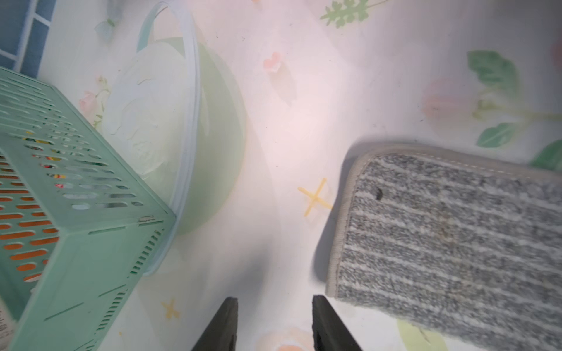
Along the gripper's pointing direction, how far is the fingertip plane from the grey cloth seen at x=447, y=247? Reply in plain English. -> The forward offset of the grey cloth seen at x=447, y=247 from the gripper's fingertips along the approach axis is 3.7 cm.
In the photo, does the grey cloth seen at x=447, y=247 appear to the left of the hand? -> no
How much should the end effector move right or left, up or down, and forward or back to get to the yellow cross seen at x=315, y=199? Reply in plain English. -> Getting the fingertips onto the yellow cross seen at x=315, y=199 requires moving 3.1 cm right, 0.5 cm up and 7.5 cm forward.
